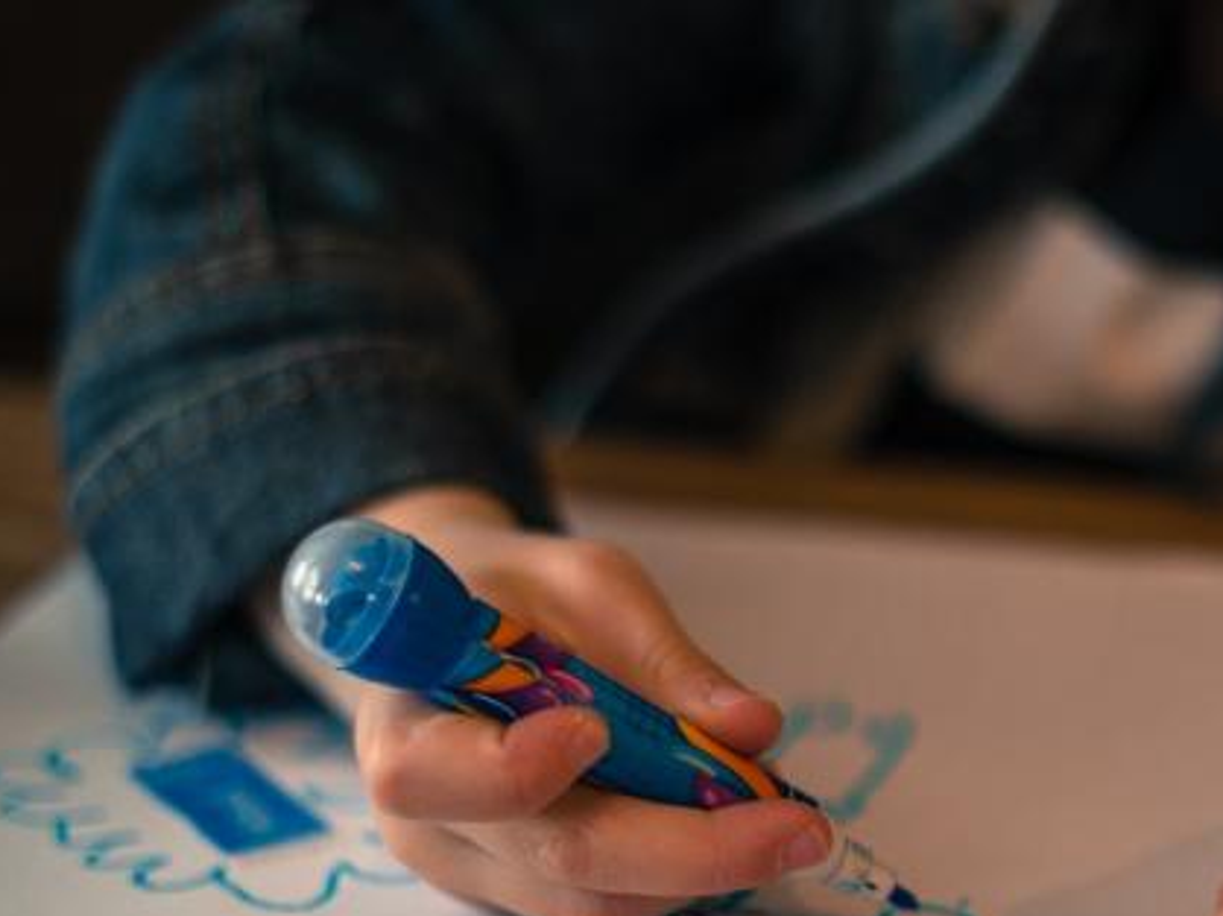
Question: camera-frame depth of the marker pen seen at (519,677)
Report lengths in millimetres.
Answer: 448 mm

